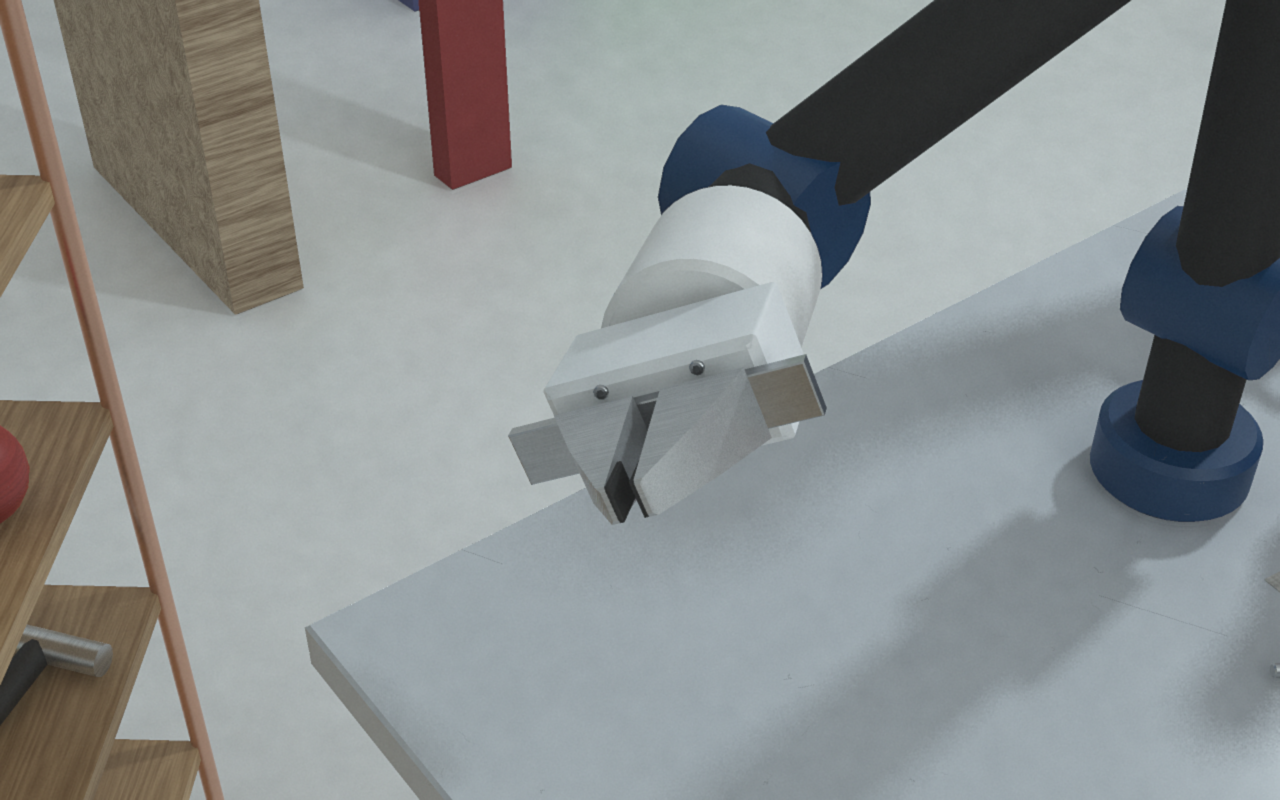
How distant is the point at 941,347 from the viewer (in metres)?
0.922

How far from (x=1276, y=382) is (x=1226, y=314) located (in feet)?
0.614

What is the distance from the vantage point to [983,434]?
86.3 centimetres

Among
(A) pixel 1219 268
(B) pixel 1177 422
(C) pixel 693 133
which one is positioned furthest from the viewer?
(B) pixel 1177 422

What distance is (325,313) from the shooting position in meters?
2.378

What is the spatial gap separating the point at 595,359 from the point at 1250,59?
1.040 ft

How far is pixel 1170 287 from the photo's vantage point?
750 mm

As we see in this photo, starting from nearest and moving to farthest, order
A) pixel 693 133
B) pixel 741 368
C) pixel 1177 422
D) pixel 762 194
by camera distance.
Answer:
pixel 741 368 → pixel 762 194 → pixel 693 133 → pixel 1177 422

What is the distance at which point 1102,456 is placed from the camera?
0.820m

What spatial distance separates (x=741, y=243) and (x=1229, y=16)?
251mm

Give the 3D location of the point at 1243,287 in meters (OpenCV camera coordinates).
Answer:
(0.271, -0.051, 0.731)

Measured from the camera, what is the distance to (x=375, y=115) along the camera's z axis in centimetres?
283.4

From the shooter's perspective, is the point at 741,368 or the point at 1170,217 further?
the point at 1170,217

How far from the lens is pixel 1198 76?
9.688 ft

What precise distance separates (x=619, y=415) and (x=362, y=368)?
1.807 metres

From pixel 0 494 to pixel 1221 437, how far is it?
30.56 inches

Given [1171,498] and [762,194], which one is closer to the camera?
[762,194]

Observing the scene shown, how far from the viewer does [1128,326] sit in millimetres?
938

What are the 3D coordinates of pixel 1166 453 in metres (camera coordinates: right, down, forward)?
(0.258, 0.026, 0.798)

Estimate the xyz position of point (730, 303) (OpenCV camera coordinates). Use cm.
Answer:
(3.0, -3.2, 53.8)

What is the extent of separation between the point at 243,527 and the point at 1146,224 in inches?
51.89

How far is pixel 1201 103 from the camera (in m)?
2.875
